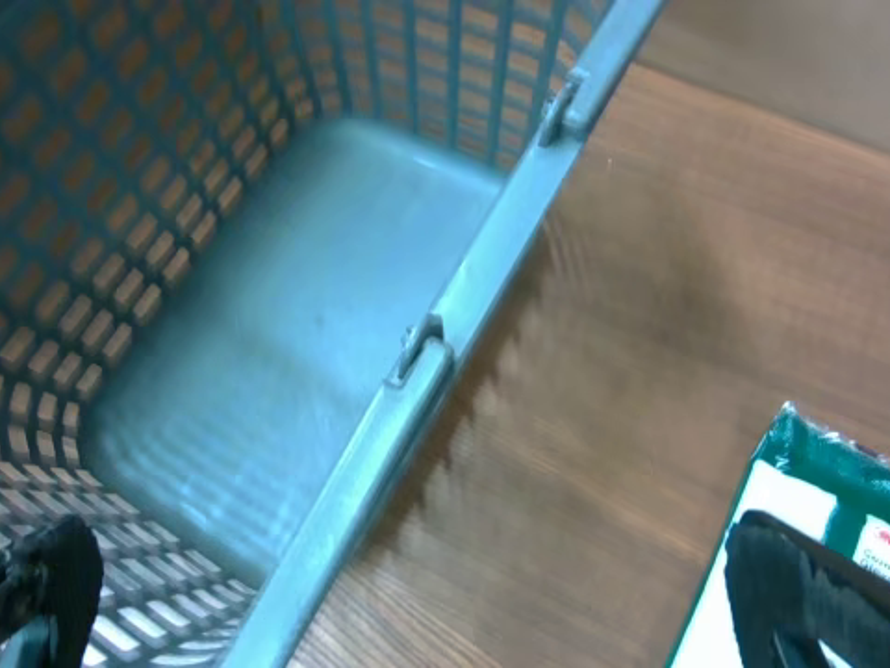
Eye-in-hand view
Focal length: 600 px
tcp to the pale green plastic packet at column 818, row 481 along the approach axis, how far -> ~25.8 centimetres
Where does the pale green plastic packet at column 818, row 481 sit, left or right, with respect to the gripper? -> right
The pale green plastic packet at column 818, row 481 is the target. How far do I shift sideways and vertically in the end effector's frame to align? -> 28.1 centimetres to the right / 20.1 centimetres down
